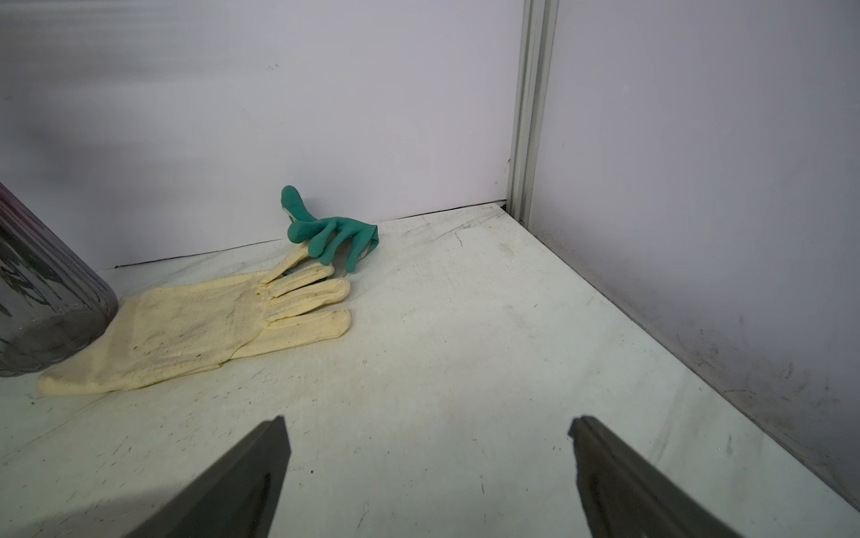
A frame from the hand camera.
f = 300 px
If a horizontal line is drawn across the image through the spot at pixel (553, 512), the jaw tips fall above it.
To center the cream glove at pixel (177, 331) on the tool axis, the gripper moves 248 mm to the left and 103 mm down.
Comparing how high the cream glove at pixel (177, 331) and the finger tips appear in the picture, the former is higher.
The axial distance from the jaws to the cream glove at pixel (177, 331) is 175 mm.
